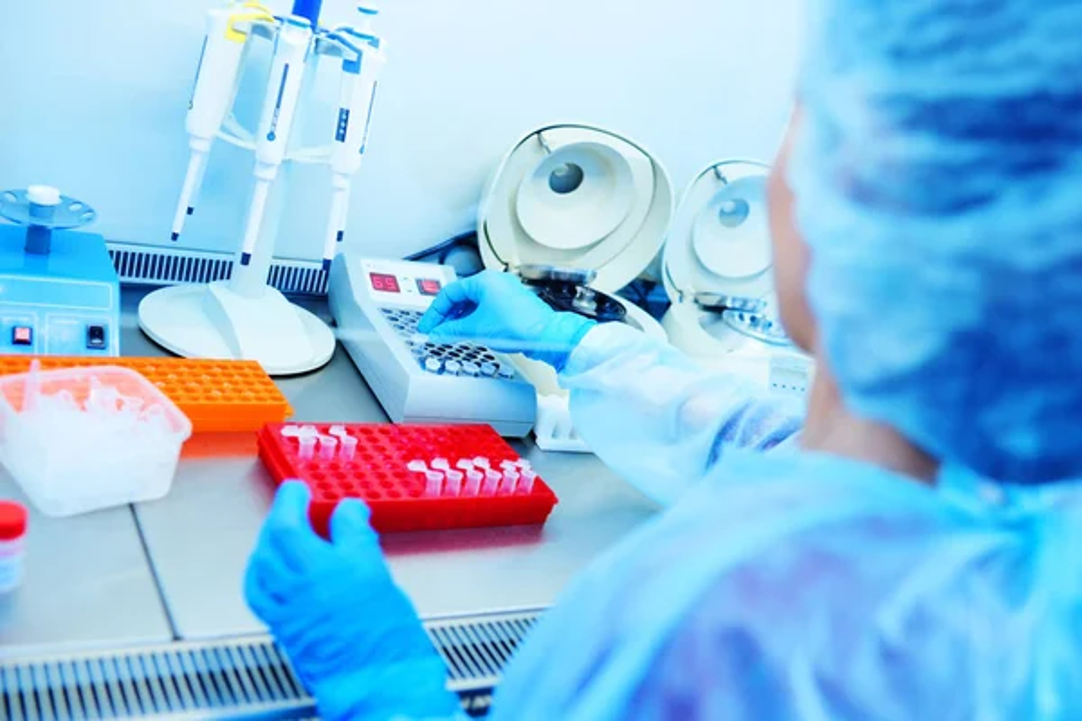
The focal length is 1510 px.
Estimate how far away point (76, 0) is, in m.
1.296
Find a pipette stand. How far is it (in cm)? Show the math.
Position in the image: (244, 300)
Edge pixels: (222, 357), (312, 58)
Size in pixels = sqrt((312 - 222)^2 + (357 - 58)^2) = 312 px
True size: about 27.2 cm
Distance from the camera = focal length * true size / size in pixels = 1510 * 27.2 / 312 = 131.6 cm
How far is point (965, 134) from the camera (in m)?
0.795
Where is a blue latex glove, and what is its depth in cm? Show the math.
Position in the image: (504, 319)
Edge pixels: (433, 303), (585, 334)
Size in pixels = sqrt((585 - 433)^2 + (334 - 303)^2) = 155 px
True size: about 13.4 cm
Distance from the camera = focal length * true size / size in pixels = 1510 * 13.4 / 155 = 130.5 cm
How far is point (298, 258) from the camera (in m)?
1.474
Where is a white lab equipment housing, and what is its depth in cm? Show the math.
Position in the image: (576, 229)
Edge pixels: (554, 449), (586, 125)
Size in pixels = sqrt((586 - 554)^2 + (449 - 125)^2) = 326 px
True size: about 32.2 cm
Distance from the camera = focal length * true size / size in pixels = 1510 * 32.2 / 326 = 149.1 cm
